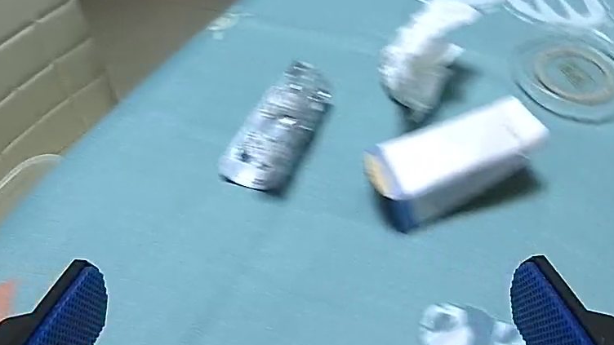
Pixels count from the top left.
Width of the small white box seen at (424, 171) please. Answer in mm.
Something like 38mm.

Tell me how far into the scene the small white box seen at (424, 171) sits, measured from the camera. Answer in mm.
Approximately 220mm.

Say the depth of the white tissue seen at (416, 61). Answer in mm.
I'd estimate 247mm.

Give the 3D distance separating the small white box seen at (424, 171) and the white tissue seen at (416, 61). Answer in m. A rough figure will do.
I get 0.06m.

